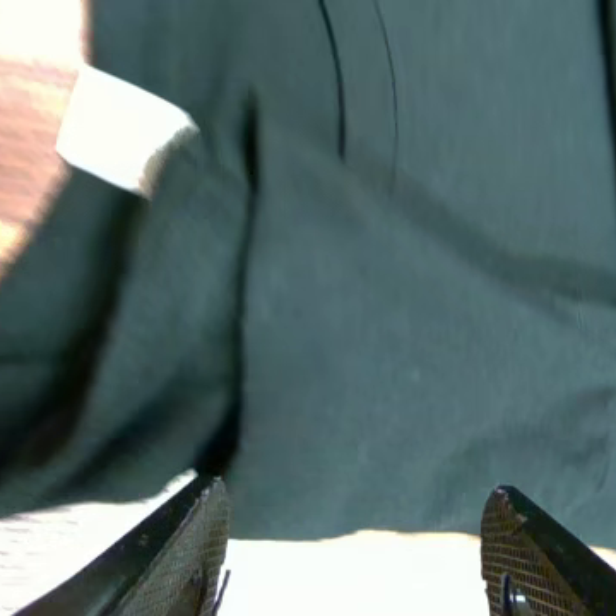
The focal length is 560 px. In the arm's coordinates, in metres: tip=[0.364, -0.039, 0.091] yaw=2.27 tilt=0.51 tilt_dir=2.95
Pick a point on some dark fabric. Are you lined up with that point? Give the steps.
Dark fabric: at (507, 257)
Going straight down, the gripper lands at: (236, 369)
Gap right in the picture ≈ 0.113 m
Gap up in the picture ≈ 0.036 m
Picture right, in the arm's axes = (cos(yaw), sin(yaw)) = (cos(2.27), sin(2.27)) = (-0.644, 0.765)
Picture up, in the arm's axes = (-sin(yaw), cos(yaw)) = (-0.765, -0.644)
Move = gap right × picture right + gap up × picture up = 0.113 × (-0.644, 0.765) + 0.036 × (-0.765, -0.644) = (-0.100, 0.063) m
Target = tip + move = (0.364, -0.039) + (-0.100, 0.063) = (0.264, 0.024) m
Distance to move = √((-0.100)² + 0.063²) = 0.118 m
Lined up (within 0.02 m)? 0.118 ≥ 0.02, so no
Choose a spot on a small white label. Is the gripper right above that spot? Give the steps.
Small white label: at (124, 125)
Going straight down, the gripper lands at: (236, 369)
Gap right in the picture ≈ -0.032 m
Gap up in the picture ≈ 0.077 m
Picture right, in the arm's axes = (cos(yaw), sin(yaw)) = (cos(2.27), sin(2.27)) = (-0.644, 0.765)
Picture up, in the arm's axes = (-sin(yaw), cos(yaw)) = (-0.765, -0.644)
Move = gap right × picture right + gap up × picture up = -0.032 × (-0.644, 0.765) + 0.077 × (-0.765, -0.644) = (-0.038, -0.074) m
Target = tip + move = (0.364, -0.039) + (-0.038, -0.074) = (0.326, -0.113) m
Distance to move = √((-0.038)² + (-0.074)²) = 0.083 m
Lined up (within 0.02 m)? 0.083 ≥ 0.02, so no
